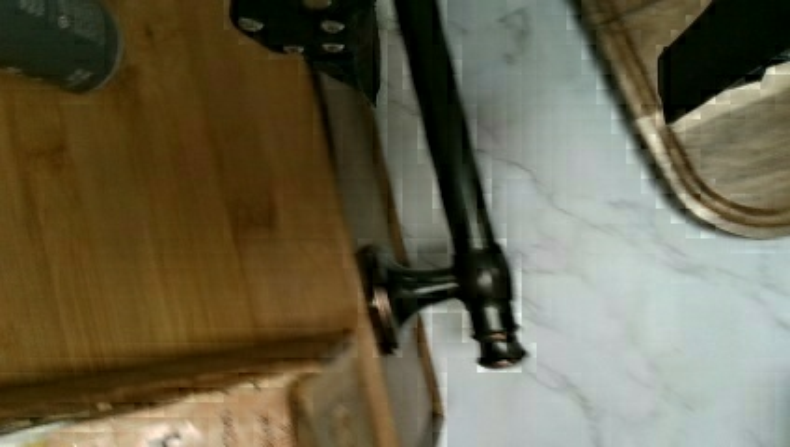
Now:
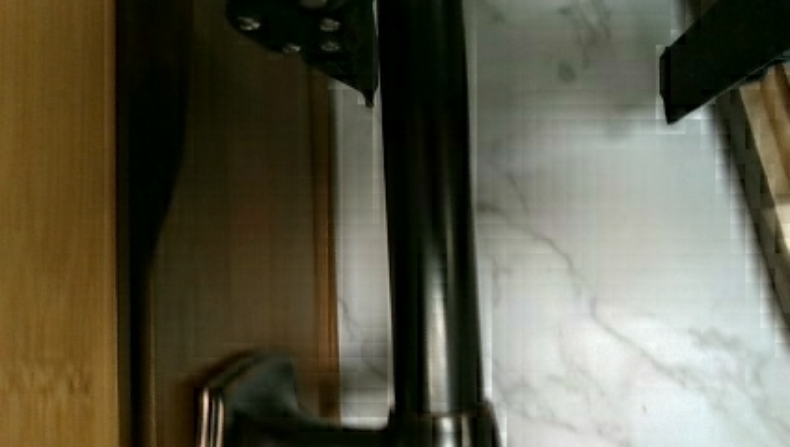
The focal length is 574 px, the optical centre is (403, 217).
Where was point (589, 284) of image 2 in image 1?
[546, 185]
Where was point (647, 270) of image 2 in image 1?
[578, 171]
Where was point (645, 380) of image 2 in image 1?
[587, 236]
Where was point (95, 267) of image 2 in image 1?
[324, 196]
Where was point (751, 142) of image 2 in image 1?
[618, 82]
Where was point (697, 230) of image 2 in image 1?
[603, 141]
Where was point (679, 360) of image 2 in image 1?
[604, 220]
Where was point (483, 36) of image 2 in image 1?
[455, 45]
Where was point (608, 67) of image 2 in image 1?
[535, 53]
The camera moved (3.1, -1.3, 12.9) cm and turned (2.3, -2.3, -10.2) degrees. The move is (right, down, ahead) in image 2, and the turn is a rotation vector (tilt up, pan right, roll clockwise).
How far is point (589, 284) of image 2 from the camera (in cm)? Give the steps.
Same point in image 1: (546, 185)
Lens distortion: small
With the camera's turn undone = (546, 185) rotated by (-2.3, 2.3, 10.2) degrees = (572, 236)
Parallax in y = 236 - 284 = -48 px
Pixels from centre = 236 - 217 = 19 px
Depth = (focal length * move down - pixels from centre * move ahead) / parallax = (574 * (-1.3) - 19 * 12.9) / (-48) = (-746.2 - 245.1) / (-48) = -991.3 / (-48) = 20.7 cm
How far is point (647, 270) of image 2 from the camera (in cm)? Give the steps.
Same point in image 1: (578, 171)
Lens distortion: small
With the camera's turn undone = (578, 171) rotated by (-2.3, 2.3, 10.2) degrees = (607, 228)
Parallax in y = 228 - 270 = -42 px
Pixels from centre = 228 - 217 = 11 px
Depth = (focal length * move down - pixels from centre * move ahead) / parallax = (574 * (-1.3) - 11 * 12.9) / (-42) = (-746.2 - 141.9) / (-42) = -888.1 / (-42) = 21.1 cm
